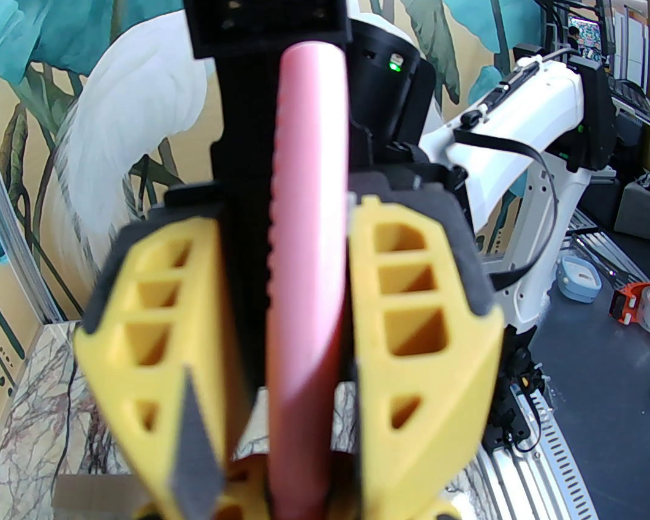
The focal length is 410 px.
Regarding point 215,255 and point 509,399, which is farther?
point 509,399

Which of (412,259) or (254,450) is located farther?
(254,450)

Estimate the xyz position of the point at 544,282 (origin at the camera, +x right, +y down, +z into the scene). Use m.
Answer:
(0.239, 0.023, 0.395)

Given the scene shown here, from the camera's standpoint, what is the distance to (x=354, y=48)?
16.2cm

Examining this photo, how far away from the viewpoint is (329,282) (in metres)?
0.07

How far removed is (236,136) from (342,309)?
0.07 m

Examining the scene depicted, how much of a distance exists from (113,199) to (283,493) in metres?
0.67

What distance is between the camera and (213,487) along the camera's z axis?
58 mm

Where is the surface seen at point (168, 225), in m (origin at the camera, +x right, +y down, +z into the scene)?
(-0.035, -0.008, 0.087)

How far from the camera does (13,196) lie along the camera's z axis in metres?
0.57

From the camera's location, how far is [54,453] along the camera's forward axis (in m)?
0.43

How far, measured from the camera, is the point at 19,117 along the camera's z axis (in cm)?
49.9

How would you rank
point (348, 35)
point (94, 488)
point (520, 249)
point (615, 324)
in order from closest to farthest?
point (348, 35), point (94, 488), point (520, 249), point (615, 324)

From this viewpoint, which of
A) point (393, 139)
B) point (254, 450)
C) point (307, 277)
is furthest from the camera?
point (254, 450)

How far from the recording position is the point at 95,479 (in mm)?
259

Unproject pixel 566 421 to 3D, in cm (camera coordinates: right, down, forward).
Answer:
(34.5, 22.2, 45.8)

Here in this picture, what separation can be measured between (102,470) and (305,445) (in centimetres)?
52.4

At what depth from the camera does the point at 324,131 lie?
2.67 inches

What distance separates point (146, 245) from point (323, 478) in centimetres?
5.8

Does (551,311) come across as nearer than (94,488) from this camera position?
No

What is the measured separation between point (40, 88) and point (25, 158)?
0.13 meters

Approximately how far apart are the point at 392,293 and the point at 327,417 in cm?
2.5

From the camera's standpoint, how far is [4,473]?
0.39 m
